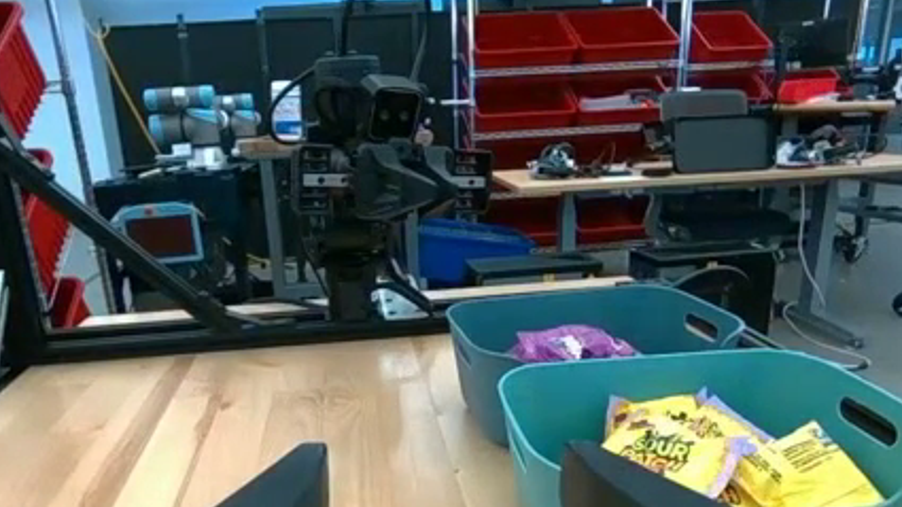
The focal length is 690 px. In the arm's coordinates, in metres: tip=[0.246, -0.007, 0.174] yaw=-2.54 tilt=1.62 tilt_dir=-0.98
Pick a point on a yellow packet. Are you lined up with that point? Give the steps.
Yellow packet: at (828, 486)
Spot straight below the gripper: below the picture
Offset right in the picture: about 0.214 m
Offset up in the picture: about 0.218 m
Picture right, in the arm's axes = (cos(yaw), sin(yaw)) = (cos(-2.54), sin(-2.54)) = (-0.824, -0.566)
Picture up, in the arm's axes = (-sin(yaw), cos(yaw)) = (0.566, -0.824)
Move = offset right * picture right + offset up * picture up = 0.214 * (-0.824, -0.566) + 0.218 * (0.566, -0.824) = (-0.053, -0.301) m
Target = tip + move = (0.246, -0.007) + (-0.053, -0.301) = (0.193, -0.308) m
Length of the move = sqrt((-0.053)^2 + (-0.301)^2) = 0.306 m
Lined up (within 0.02 m)? 0.306 >= 0.02, so no
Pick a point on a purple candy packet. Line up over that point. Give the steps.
Purple candy packet: at (574, 342)
Spot straight below the gripper: below the picture
Offset right in the picture: about 0.131 m
Offset up in the picture: about 0.400 m
Picture right, in the arm's axes = (cos(yaw), sin(yaw)) = (cos(-2.54), sin(-2.54)) = (-0.824, -0.566)
Picture up, in the arm's axes = (-sin(yaw), cos(yaw)) = (0.566, -0.824)
Move = offset right * picture right + offset up * picture up = 0.131 * (-0.824, -0.566) + 0.400 * (0.566, -0.824) = (0.118, -0.404) m
Target = tip + move = (0.246, -0.007) + (0.118, -0.404) = (0.364, -0.411) m
Length of the move = sqrt(0.118^2 + (-0.404)^2) = 0.421 m
Lined up before moving (within 0.02 m)? 0.421 >= 0.02, so no
